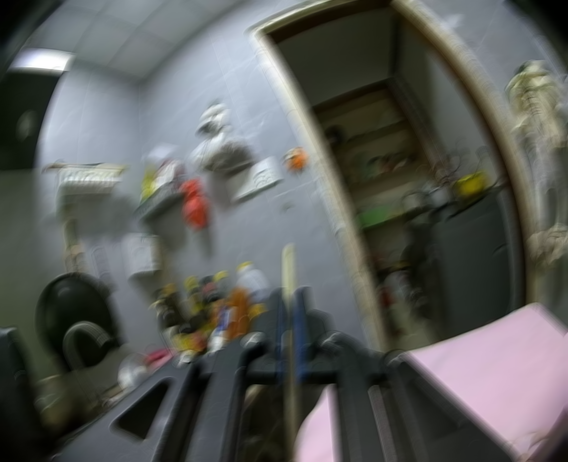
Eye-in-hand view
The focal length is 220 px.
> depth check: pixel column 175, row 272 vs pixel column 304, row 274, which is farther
pixel column 175, row 272
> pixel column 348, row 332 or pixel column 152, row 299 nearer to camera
pixel column 348, row 332
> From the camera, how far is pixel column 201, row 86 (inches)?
29.5 inches
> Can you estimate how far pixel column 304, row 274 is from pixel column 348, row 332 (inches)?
9.6 inches
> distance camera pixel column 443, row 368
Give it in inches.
9.3 inches
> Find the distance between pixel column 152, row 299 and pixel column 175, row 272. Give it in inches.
7.1 inches
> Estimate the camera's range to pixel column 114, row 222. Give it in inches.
26.9 inches
